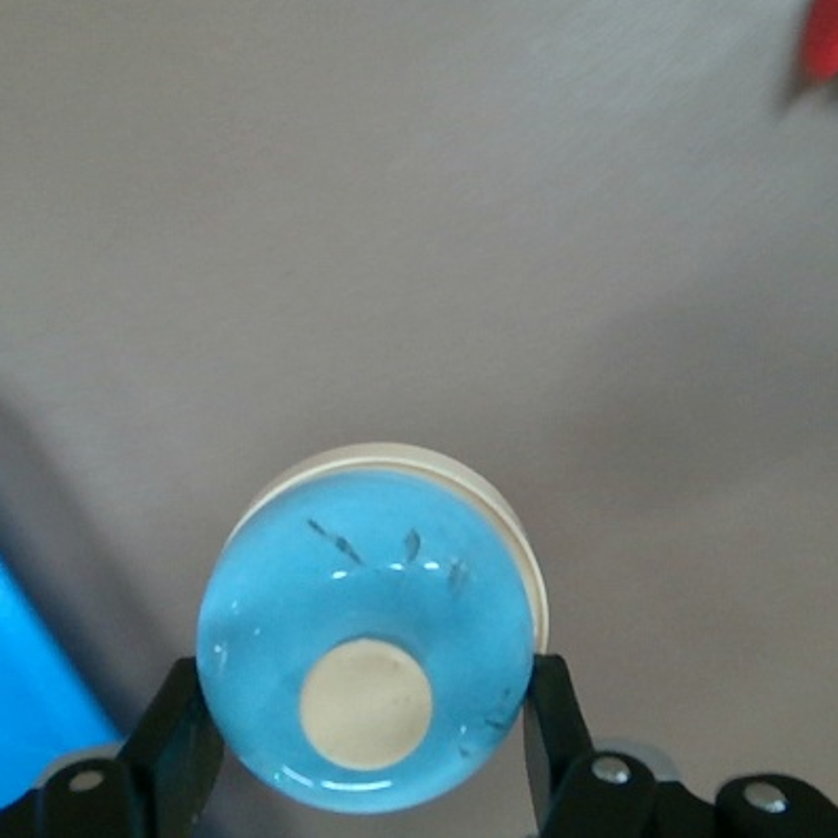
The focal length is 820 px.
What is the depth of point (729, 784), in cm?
10.9
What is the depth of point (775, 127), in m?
0.248
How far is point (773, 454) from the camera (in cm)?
26.1
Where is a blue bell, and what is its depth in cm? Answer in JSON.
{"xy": [370, 657], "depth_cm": 12.2}
